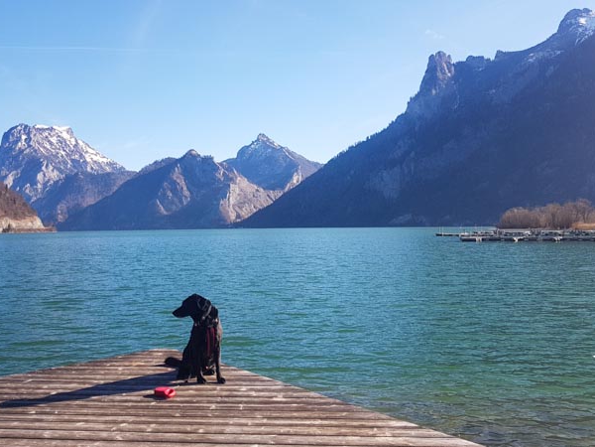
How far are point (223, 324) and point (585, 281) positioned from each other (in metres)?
40.1

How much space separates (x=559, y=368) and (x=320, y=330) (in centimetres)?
1312

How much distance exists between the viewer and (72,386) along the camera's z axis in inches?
494

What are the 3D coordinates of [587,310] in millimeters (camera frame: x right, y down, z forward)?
(20092, 6026, 36895)

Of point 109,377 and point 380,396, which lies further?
point 380,396

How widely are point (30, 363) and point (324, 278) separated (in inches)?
1555

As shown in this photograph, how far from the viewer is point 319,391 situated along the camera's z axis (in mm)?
19339

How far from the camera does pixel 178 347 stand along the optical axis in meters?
27.5

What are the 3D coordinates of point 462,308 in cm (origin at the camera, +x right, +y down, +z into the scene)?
(1207, 621, 3882)

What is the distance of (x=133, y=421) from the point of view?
9.93m

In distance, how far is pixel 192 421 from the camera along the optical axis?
995cm

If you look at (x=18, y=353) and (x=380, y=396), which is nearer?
(x=380, y=396)

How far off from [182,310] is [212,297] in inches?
1366

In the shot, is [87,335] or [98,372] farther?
[87,335]

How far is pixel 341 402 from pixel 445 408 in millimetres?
7515

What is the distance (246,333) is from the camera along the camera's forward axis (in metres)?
30.8

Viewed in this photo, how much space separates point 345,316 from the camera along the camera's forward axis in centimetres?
3586

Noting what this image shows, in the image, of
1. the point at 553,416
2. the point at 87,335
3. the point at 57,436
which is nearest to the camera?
the point at 57,436

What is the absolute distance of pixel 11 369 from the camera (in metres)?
23.4

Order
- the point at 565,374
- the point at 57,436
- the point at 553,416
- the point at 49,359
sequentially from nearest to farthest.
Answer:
the point at 57,436 < the point at 553,416 < the point at 565,374 < the point at 49,359

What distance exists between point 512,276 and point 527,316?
27.9 m

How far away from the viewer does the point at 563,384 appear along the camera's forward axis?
19883 millimetres

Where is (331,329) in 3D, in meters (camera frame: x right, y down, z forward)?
(2.02, 6.27, 31.34)
